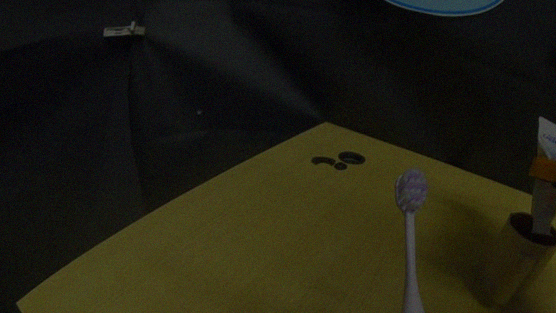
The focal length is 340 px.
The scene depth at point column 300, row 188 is 52.1 centimeters.
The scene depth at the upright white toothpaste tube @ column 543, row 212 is 27.0 centimeters.
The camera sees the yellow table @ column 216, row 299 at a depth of 31.0 centimeters.
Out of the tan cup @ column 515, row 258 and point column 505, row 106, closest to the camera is the tan cup @ column 515, row 258.
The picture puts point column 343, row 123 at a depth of 75.0 centimeters.
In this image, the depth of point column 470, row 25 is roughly 47.4 centimeters.
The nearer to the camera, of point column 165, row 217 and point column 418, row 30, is point column 165, row 217.
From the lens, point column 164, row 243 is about 38.2 centimeters away.
